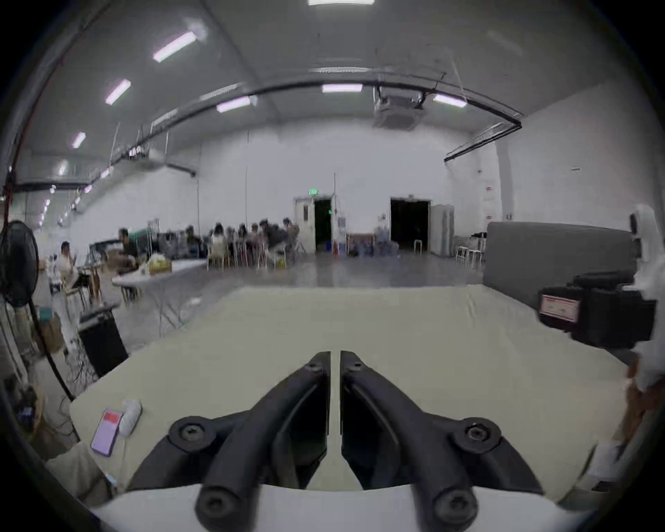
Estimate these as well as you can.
**Has pixel 470,289 got more than 2.4 m of space between it and the camera? Return a boolean.**
False

**nearer the camera? pixel 501,328 or pixel 263,259**
Pixel 501,328

**Identify the one closer to the camera: pixel 386,242 or pixel 493,325.**
Pixel 493,325

**Pick the farther one: pixel 206,245 or pixel 234,137.**
Pixel 234,137

